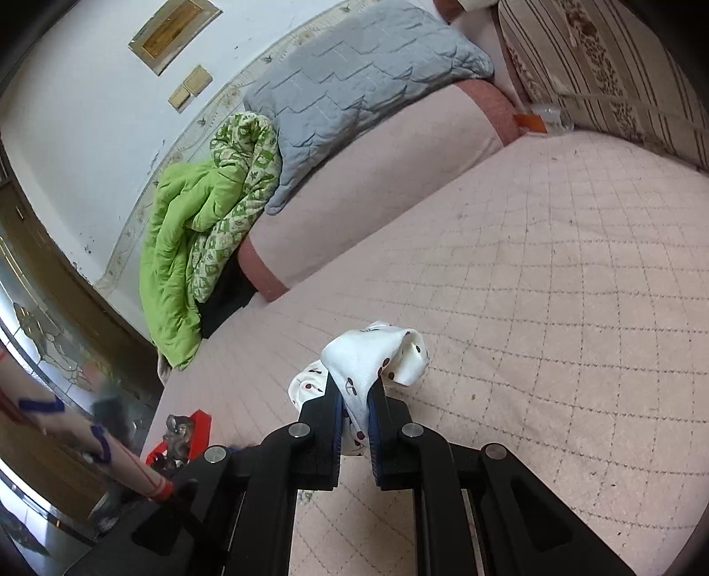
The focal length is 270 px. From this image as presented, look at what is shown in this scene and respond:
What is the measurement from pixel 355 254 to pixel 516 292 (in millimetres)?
346

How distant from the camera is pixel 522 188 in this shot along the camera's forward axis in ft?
1.041

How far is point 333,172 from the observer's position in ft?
1.789

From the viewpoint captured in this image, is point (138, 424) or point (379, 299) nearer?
point (379, 299)

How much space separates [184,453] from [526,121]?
36.22 inches

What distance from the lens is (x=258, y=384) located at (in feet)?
1.368

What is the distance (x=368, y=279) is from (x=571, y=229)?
0.300 m

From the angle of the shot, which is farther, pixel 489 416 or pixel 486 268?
pixel 486 268

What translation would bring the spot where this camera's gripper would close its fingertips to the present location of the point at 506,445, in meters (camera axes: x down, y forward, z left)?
(0.060, 0.017, -0.107)

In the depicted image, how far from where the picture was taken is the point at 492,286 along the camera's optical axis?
0.828ft

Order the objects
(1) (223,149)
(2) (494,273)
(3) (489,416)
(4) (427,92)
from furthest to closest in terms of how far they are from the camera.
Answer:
1. (1) (223,149)
2. (4) (427,92)
3. (2) (494,273)
4. (3) (489,416)

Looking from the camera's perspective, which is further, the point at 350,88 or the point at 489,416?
the point at 350,88

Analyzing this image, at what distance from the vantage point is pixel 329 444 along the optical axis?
7.4 cm

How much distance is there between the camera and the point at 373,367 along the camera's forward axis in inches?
3.70

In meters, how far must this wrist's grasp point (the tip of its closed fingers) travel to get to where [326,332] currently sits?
0.269

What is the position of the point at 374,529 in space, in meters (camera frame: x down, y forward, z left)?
(0.170, 0.154, -0.018)

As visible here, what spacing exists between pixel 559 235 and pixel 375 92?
0.478 m

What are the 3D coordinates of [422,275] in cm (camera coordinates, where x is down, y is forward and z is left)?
(-3.9, 34.2, -9.4)

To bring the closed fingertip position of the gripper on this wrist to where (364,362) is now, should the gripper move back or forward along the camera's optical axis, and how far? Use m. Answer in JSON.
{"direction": "back", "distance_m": 0.035}

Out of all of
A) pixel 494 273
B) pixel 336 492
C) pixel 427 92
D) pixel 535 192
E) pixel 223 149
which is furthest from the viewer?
pixel 223 149

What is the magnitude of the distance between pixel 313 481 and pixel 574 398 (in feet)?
0.585

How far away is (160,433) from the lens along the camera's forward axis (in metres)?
0.561

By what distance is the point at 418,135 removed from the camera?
1.565 ft

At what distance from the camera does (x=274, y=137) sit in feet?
1.724

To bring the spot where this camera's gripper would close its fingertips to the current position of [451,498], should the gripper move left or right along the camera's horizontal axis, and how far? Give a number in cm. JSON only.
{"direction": "right", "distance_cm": 2.2}

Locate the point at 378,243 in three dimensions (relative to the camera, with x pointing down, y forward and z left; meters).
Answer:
(-0.116, 0.495, -0.052)

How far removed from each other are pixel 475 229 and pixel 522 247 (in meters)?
0.090
